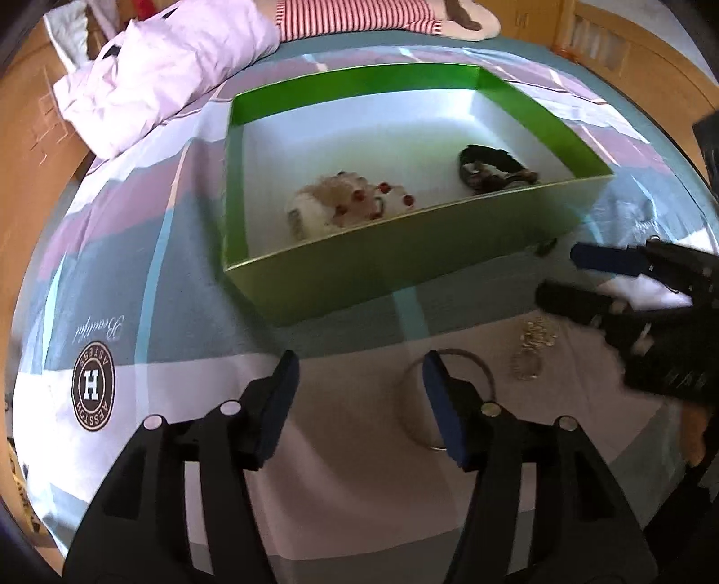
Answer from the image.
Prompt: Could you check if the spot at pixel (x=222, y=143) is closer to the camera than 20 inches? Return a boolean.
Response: true

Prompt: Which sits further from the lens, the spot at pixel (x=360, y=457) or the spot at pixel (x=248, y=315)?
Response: the spot at pixel (x=248, y=315)

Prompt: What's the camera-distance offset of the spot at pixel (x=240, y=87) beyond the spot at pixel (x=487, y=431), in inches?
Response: 11.9 inches

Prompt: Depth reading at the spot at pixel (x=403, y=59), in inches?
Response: 15.9 inches

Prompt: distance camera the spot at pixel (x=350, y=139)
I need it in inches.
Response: 9.8 inches

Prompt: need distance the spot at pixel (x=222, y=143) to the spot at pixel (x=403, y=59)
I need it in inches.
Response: 15.6 inches

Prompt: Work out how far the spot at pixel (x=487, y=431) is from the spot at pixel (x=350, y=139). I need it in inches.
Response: 10.5 inches

